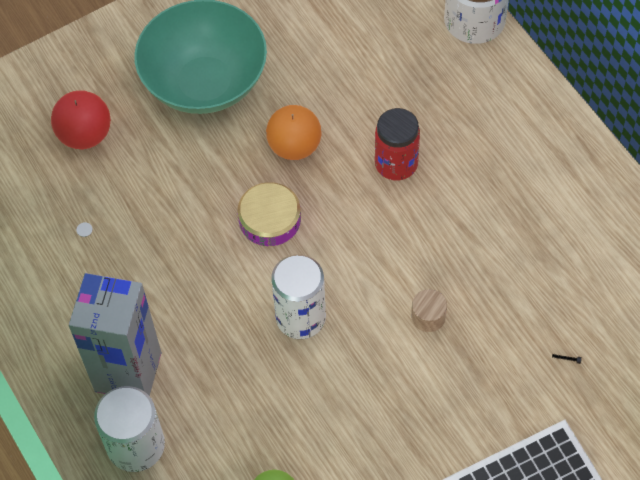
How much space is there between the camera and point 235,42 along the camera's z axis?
220.7 cm

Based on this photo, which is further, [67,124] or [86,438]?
[67,124]

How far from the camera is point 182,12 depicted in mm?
2195

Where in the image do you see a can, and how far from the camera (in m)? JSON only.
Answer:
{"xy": [269, 214], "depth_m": 2.056}

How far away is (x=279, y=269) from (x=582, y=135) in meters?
0.51

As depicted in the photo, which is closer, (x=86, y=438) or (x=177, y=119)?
(x=86, y=438)

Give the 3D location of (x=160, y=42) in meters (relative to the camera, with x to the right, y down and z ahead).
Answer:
(-0.229, -0.283, 2.195)

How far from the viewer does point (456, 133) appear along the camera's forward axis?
2.15m

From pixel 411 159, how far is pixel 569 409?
398 millimetres

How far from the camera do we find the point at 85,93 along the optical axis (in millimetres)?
2114

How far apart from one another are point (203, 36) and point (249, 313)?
0.44 m

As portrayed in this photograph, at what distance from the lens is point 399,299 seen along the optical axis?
79.93 inches

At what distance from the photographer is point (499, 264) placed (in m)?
2.05

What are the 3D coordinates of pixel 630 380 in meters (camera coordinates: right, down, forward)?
(0.399, 0.181, 1.968)

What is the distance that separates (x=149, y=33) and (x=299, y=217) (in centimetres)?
35.9

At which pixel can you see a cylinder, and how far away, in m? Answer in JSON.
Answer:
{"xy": [428, 310], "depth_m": 1.982}

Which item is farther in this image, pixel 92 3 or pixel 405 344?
pixel 92 3

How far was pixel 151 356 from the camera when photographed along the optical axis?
1.94m

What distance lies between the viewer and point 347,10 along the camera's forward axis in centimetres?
225.6
